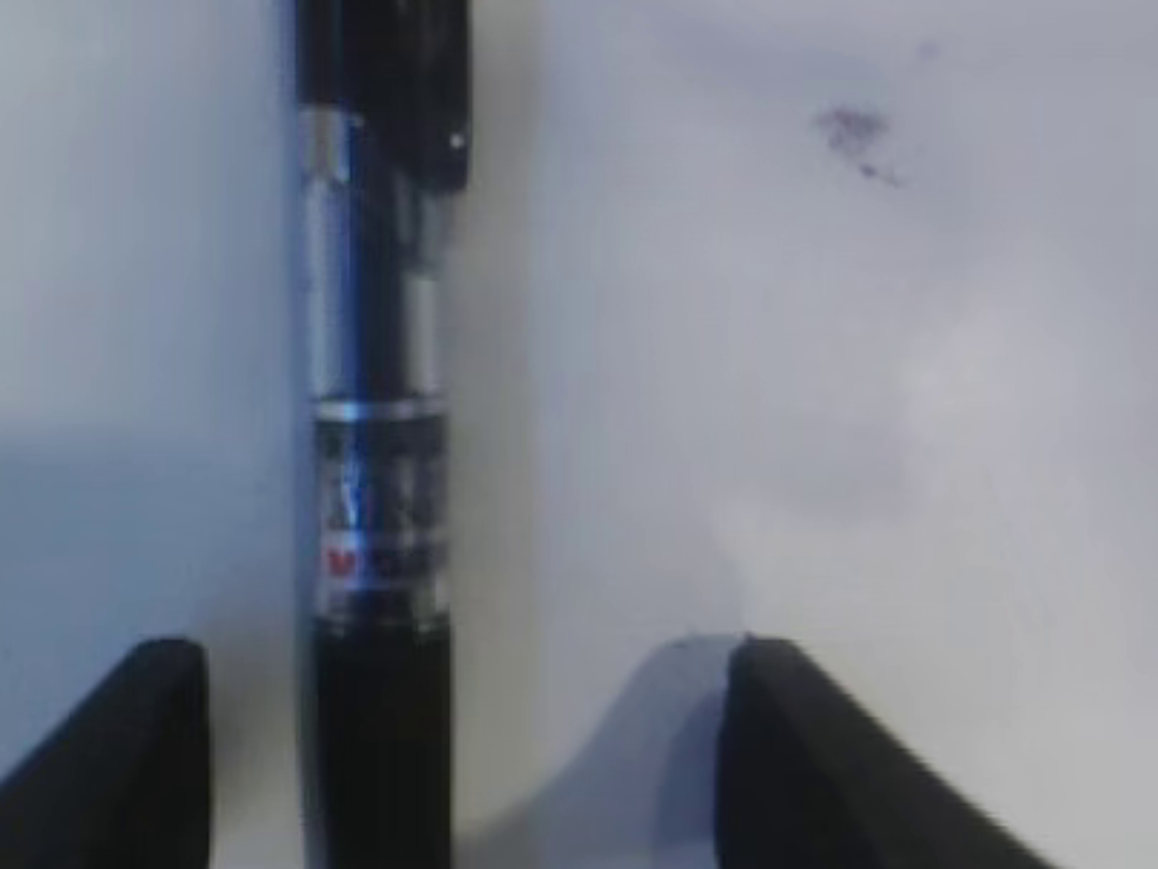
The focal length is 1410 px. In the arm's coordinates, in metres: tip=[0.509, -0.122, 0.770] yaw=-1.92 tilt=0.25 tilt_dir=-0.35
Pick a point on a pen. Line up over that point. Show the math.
Pen: pixel (379, 560)
Where the gripper would land: (463, 746)
Error right in the picture: about -0.007 m
Error up in the picture: about 0.018 m
Picture right, in the arm's axes = (cos(yaw), sin(yaw)) = (cos(-1.92), sin(-1.92)) = (-0.342, -0.940)
Picture up, in the arm's axes = (-sin(yaw), cos(yaw)) = (0.940, -0.342)
Move = error right * picture right + error up * picture up = -0.007 * (-0.342, -0.940) + 0.018 * (0.940, -0.342) = (0.019, 0.000) m
Target = tip + move = (0.509, -0.122) + (0.019, 0.000) = (0.528, -0.122) m
Length of the move = sqrt(0.019^2 + 0.000^2) = 0.019 m
Lined up before moving (within 0.02 m)? 0.019 < 0.02, so yes
